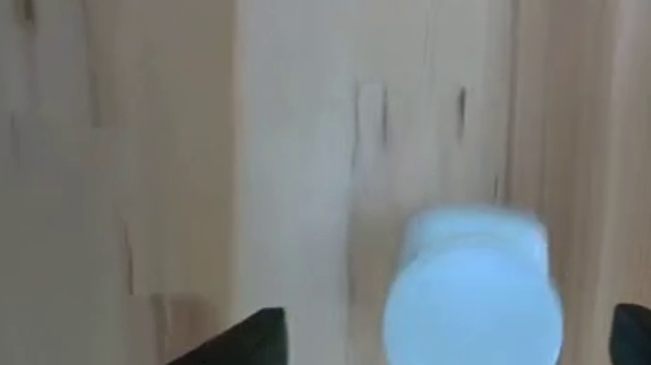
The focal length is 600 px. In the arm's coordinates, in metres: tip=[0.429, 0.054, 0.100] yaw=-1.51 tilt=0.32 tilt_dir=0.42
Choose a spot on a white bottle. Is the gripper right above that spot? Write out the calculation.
White bottle: pixel (472, 310)
Spot straight below the gripper: (451, 316)
Error right in the picture ≈ 0.004 m
Error up in the picture ≈ 0.001 m
Picture right, in the arm's axes = (cos(yaw), sin(yaw)) = (cos(-1.51), sin(-1.51)) = (0.061, -0.998)
Picture up, in the arm's axes = (-sin(yaw), cos(yaw)) = (0.998, 0.061)
Move = error right × picture right + error up × picture up = 0.004 × (0.061, -0.998) + 0.001 × (0.998, 0.061) = (0.001, -0.004) m
New position = tip + move = (0.429, 0.054) + (0.001, -0.004) = (0.430, 0.050) m
Length of the move = √(0.001² + (-0.004)²) = 0.004 m
Lined up (within 0.02 m)? 0.004 < 0.02, so yes
